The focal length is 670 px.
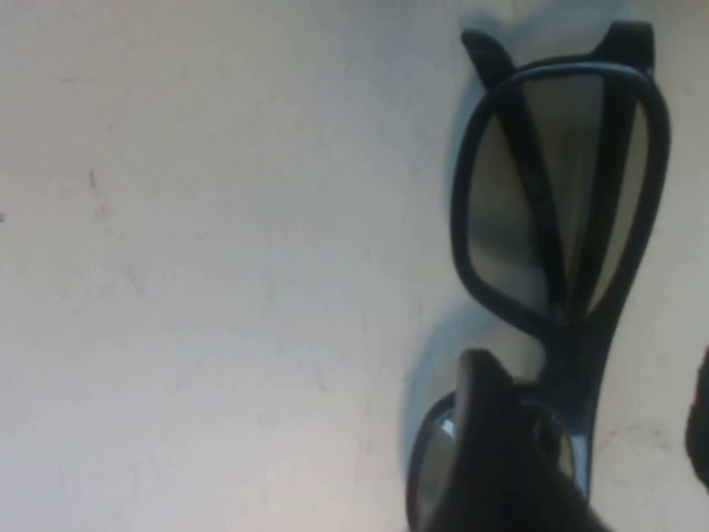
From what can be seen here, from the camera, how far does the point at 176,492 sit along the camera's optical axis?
0.629 feet

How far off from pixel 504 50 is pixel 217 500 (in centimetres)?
14.3

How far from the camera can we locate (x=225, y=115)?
166 millimetres

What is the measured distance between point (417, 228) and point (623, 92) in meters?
0.059

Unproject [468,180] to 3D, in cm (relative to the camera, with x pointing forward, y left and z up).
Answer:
(17.4, -3.0, 2.6)

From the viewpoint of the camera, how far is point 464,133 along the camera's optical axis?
0.171 metres

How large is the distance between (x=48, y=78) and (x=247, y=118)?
0.047 metres

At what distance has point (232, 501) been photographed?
194mm

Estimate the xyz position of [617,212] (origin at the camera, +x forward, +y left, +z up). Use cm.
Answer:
(17.2, -6.8, 1.7)

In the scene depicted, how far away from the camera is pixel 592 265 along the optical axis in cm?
17.3

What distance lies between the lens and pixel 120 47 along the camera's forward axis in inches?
6.27

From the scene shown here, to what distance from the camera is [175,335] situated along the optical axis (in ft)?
0.588

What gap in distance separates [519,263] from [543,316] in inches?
0.65

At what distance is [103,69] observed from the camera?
6.30 inches

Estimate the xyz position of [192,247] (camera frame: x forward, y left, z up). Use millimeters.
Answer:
(173, 41, 8)

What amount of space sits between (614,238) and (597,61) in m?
0.044

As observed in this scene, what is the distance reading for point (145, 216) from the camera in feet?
0.558

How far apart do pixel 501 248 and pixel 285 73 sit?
71mm
